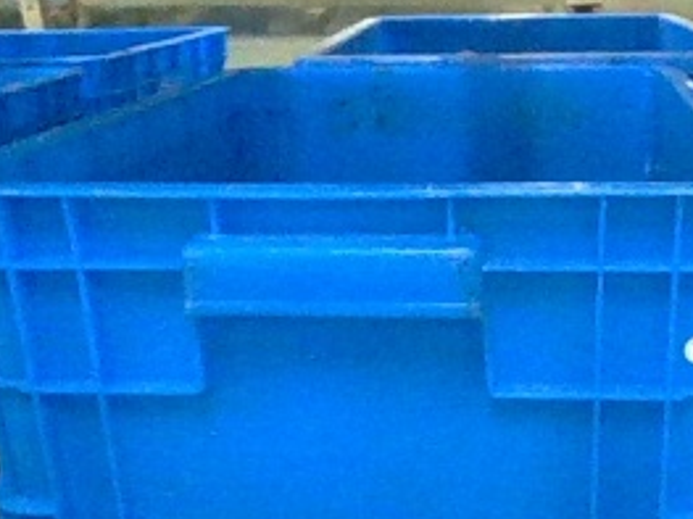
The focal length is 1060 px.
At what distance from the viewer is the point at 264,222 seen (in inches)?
14.99

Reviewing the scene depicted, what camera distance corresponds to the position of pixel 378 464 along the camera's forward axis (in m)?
0.405

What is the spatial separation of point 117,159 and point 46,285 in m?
0.168

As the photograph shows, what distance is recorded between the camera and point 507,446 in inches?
15.50

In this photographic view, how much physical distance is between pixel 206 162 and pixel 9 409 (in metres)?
0.310

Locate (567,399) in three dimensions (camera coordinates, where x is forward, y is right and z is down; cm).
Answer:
(37.8, 8.1, 5.1)

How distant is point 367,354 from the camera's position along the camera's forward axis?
0.390 metres

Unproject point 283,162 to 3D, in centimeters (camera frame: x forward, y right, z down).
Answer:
(81.2, -4.4, -7.1)

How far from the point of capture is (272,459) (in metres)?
0.413

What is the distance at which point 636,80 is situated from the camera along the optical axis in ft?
2.466

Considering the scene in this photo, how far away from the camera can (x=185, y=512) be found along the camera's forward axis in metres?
0.427

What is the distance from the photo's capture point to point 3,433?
1.427ft

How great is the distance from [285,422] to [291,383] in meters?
0.017

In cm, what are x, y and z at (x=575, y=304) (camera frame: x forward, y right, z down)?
(37.1, 8.2, 1.6)

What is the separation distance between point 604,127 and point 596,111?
13 millimetres

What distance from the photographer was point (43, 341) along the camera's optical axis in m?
0.413

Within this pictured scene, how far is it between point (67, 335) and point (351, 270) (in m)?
0.117

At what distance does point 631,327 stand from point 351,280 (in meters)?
0.101
